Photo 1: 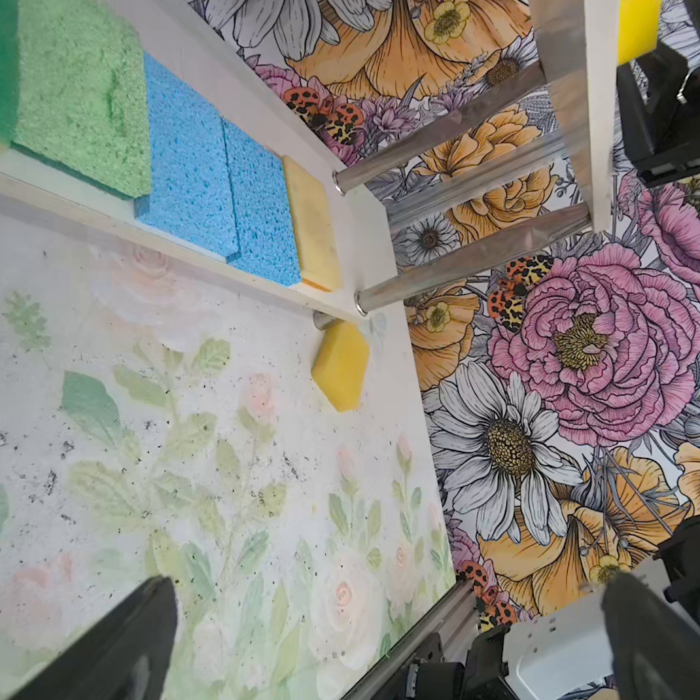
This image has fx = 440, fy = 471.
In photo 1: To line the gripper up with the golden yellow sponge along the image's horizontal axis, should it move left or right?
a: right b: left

a

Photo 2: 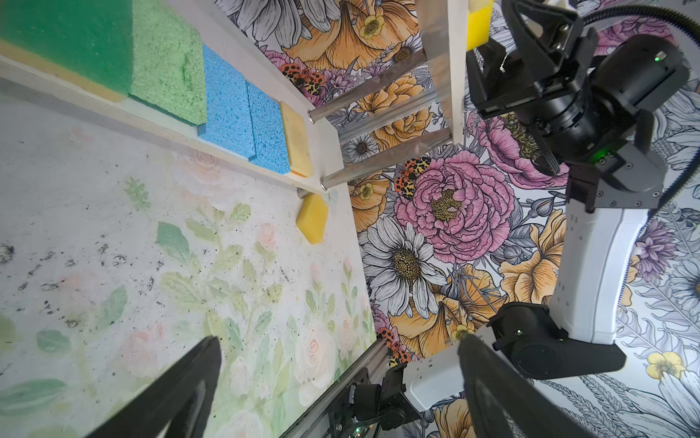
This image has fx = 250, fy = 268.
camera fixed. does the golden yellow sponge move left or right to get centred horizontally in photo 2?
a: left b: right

a

